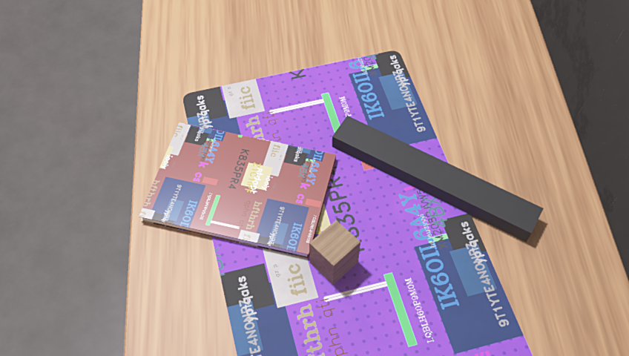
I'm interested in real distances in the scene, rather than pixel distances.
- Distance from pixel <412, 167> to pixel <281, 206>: 149 millimetres
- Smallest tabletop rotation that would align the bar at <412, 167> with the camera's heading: 59 deg
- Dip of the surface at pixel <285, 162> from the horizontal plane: 0 deg
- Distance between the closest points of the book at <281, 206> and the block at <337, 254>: 4 millimetres
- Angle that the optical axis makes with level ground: 58 deg
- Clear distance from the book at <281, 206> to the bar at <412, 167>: 12 millimetres
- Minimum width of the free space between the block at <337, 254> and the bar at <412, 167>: 102 millimetres
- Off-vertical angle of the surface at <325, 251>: 89 deg
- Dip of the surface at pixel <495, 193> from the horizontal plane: 0 deg
